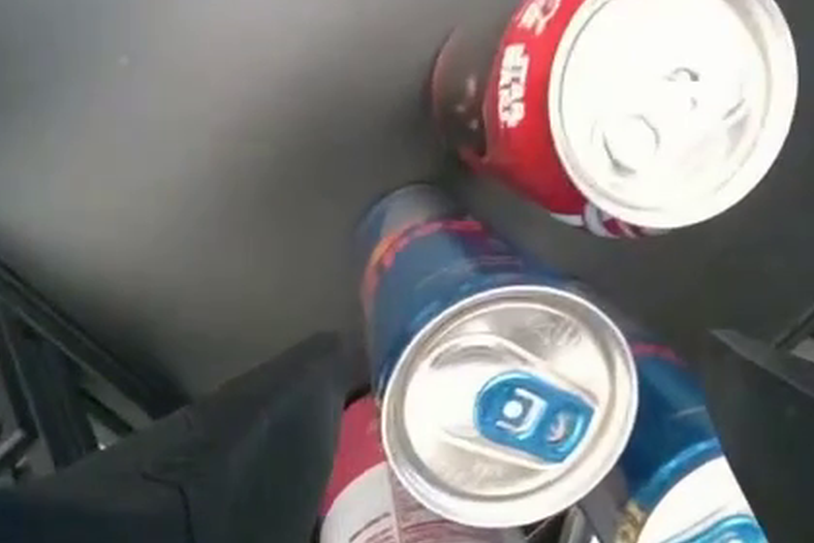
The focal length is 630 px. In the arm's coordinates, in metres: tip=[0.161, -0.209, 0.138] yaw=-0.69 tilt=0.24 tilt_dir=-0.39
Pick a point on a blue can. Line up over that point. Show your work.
Blue can: pixel (504, 410)
Spot straight below the gripper: (496, 328)
Error right in the picture ≈ 0.001 m
Error up in the picture ≈ -0.016 m
Picture right, in the arm's axes = (cos(yaw), sin(yaw)) = (cos(-0.69), sin(-0.69)) = (0.771, -0.637)
Picture up, in the arm's axes = (-sin(yaw), cos(yaw)) = (0.637, 0.771)
Move = error right × picture right + error up × picture up = 0.001 × (0.771, -0.637) + (-0.016) × (0.637, 0.771) = (-0.009, -0.013) m
Goal = tip + move = (0.161, -0.209) + (-0.009, -0.013) = (0.152, -0.222) m
Length of the move = √((-0.009)² + (-0.013)²) = 0.016 m
Lined up already (within 0.02 m)? 0.016 < 0.02, so yes
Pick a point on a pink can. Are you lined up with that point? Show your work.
Pink can: pixel (400, 536)
Spot straight below the gripper: (496, 328)
Error right in the picture ≈ -0.018 m
Error up in the picture ≈ -0.068 m
Picture right, in the arm's axes = (cos(yaw), sin(yaw)) = (cos(-0.69), sin(-0.69)) = (0.771, -0.637)
Picture up, in the arm's axes = (-sin(yaw), cos(yaw)) = (0.637, 0.771)
Move = error right × picture right + error up × picture up = -0.018 × (0.771, -0.637) + (-0.068) × (0.637, 0.771) = (-0.057, -0.041) m
Goal = tip + move = (0.161, -0.209) + (-0.057, -0.041) = (0.104, -0.250) m
Length of the move = √((-0.057)² + (-0.041)²) = 0.070 m
Lined up (within 0.02 m)? 0.070 ≥ 0.02, so no
